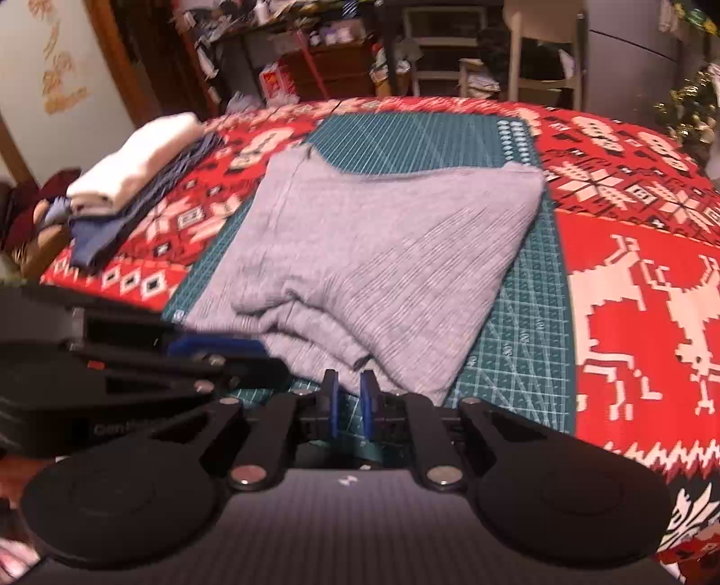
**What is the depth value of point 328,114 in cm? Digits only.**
49.2

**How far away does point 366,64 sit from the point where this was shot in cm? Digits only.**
146.4

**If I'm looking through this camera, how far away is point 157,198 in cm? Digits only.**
39.3

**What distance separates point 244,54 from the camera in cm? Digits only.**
189.5

